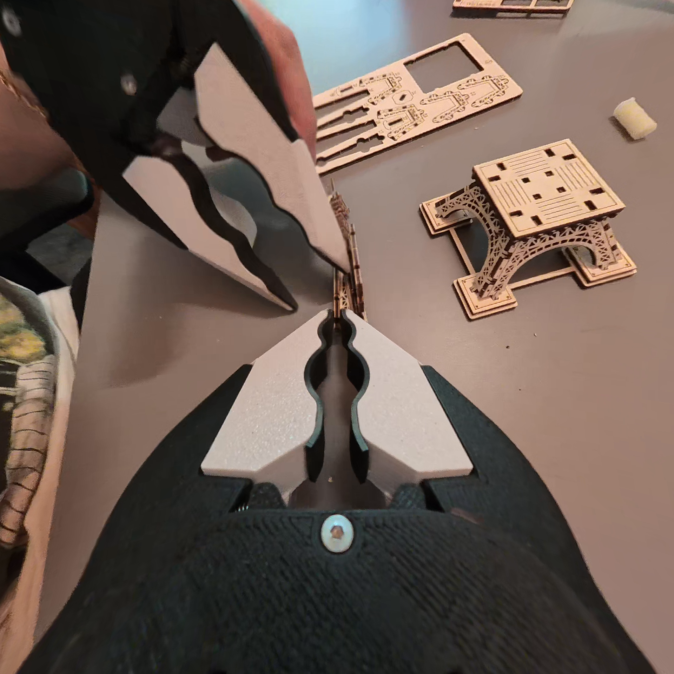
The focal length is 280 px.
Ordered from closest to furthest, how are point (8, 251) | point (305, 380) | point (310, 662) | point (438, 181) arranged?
point (310, 662) → point (305, 380) → point (438, 181) → point (8, 251)

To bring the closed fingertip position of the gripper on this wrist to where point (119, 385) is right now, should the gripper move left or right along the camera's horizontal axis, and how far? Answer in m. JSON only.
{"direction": "left", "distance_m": 0.141}

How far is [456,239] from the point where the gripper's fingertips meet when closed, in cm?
8.5

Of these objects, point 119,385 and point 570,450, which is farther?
point 119,385

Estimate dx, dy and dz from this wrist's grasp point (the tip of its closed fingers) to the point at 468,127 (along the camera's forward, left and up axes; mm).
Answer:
(48, -93, 134)

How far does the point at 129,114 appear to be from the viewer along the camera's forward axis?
118 millimetres

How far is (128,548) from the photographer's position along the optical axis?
5.1 cm

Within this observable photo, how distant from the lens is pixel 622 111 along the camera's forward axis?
172 mm

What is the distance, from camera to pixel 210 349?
0.18 metres

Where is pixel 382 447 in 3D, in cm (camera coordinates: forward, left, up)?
(6.8, -1.1, -2.7)

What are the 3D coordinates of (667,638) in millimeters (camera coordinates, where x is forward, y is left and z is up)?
(100, -117, -107)

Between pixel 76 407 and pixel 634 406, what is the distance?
0.31 m

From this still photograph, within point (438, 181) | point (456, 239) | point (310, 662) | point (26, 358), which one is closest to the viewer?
point (310, 662)

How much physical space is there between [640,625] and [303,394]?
150 millimetres

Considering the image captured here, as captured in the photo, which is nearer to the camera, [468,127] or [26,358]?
[468,127]

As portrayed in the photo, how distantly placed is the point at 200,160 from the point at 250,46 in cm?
17.4

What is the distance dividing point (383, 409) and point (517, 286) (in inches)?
4.78

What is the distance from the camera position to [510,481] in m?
0.06

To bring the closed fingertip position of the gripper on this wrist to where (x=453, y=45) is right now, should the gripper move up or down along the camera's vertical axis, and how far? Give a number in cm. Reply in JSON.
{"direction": "up", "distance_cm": 22.7}

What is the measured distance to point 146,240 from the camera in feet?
0.74

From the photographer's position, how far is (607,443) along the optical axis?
12.3 cm

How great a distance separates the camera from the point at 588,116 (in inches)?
7.26

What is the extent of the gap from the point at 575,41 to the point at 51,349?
1.595 feet

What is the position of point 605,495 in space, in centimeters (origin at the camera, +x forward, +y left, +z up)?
(11.7, -11.1, -6.6)

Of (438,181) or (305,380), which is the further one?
(438,181)

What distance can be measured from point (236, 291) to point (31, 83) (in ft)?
0.39

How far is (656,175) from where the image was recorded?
0.16 meters
